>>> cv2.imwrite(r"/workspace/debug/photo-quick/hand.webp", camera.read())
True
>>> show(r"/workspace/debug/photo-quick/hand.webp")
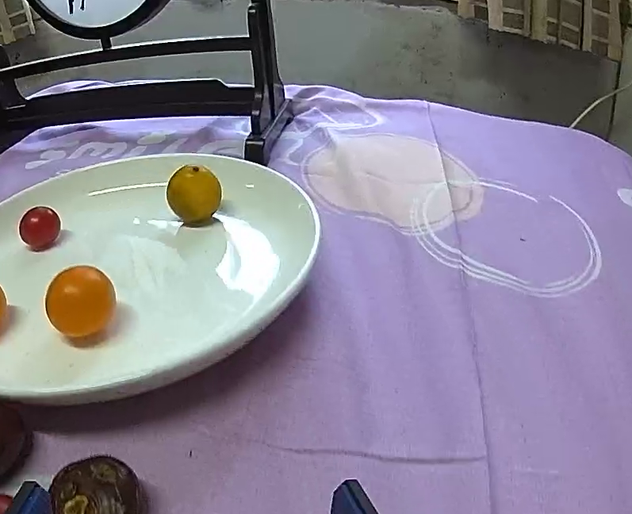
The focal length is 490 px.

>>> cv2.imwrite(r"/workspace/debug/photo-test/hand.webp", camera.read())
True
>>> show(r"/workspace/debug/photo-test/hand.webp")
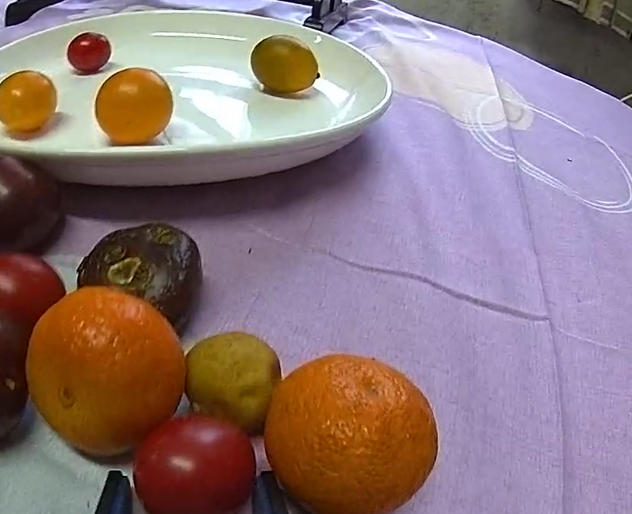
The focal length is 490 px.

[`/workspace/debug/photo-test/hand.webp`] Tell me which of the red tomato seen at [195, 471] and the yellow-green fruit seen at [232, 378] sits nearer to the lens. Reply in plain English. The red tomato, I think.
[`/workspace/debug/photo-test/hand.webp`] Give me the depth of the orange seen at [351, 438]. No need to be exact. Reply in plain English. It's about 10 cm away.
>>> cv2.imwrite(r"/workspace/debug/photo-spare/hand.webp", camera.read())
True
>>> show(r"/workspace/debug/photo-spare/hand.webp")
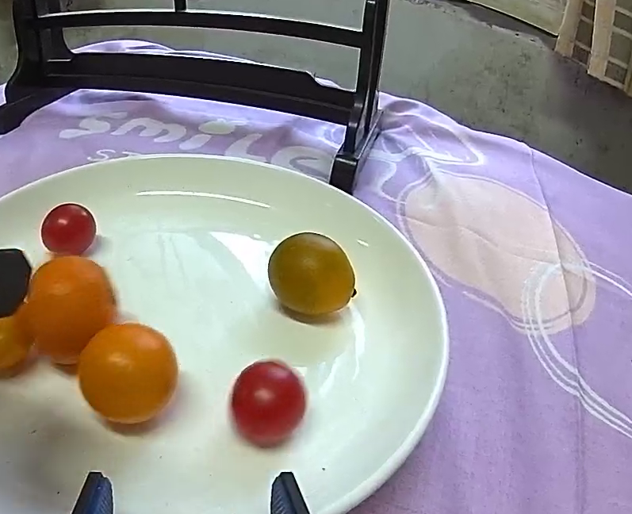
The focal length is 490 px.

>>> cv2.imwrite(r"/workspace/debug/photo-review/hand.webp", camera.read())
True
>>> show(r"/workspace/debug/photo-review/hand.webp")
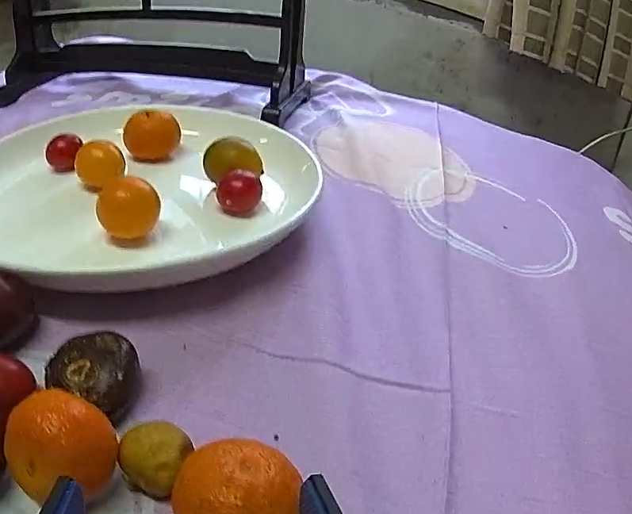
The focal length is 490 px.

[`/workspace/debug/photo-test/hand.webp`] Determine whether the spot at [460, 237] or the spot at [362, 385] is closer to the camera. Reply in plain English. the spot at [362, 385]
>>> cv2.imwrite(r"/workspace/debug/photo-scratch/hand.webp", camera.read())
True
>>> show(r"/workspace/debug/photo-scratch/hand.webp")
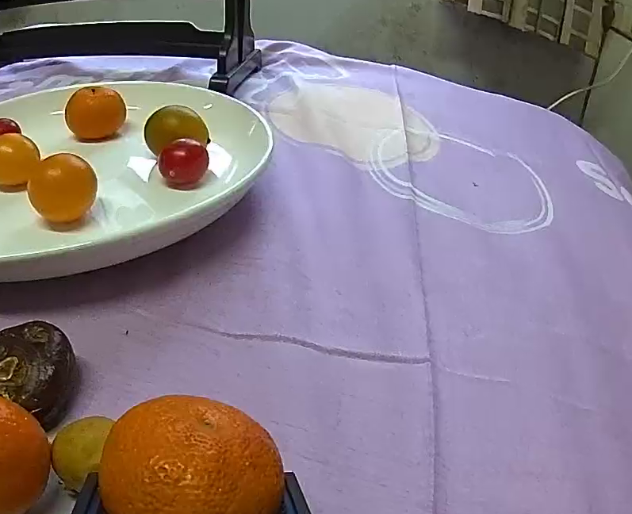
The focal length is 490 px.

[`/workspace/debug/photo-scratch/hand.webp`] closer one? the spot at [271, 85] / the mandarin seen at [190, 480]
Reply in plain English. the mandarin seen at [190, 480]
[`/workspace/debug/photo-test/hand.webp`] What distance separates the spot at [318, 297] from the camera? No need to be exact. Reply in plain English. Somewhere near 18 cm.
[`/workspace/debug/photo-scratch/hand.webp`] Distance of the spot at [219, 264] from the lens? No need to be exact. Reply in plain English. It's roughly 24 cm from the lens.
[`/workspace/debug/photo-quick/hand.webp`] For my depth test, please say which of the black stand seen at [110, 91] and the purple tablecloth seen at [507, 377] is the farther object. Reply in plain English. The black stand lies farther out.
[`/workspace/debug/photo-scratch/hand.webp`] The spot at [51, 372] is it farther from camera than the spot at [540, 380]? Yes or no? No
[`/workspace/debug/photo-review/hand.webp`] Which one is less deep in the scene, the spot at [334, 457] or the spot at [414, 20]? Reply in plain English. The spot at [334, 457] is closer to the camera.
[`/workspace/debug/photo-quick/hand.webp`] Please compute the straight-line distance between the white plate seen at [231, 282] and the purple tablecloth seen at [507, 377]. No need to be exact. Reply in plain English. Just about 16 cm.
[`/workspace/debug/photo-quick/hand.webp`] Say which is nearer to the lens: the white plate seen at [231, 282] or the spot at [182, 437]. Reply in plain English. The spot at [182, 437] is closer to the camera.
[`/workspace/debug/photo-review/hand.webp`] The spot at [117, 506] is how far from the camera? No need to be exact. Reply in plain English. Close to 15 cm.
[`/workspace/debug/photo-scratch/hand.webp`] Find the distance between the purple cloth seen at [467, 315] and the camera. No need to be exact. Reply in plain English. The depth is 24 cm.
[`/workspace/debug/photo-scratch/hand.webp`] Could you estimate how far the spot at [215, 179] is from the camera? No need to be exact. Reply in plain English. Depth: 29 cm.
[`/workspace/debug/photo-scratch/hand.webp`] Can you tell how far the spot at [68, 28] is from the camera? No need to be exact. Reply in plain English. Estimated at 47 cm.
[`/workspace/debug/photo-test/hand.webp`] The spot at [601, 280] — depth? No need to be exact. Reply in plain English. Looks like 23 cm.
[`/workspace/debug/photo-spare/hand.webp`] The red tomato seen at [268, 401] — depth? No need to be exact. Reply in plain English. The camera is 17 cm from the red tomato seen at [268, 401].
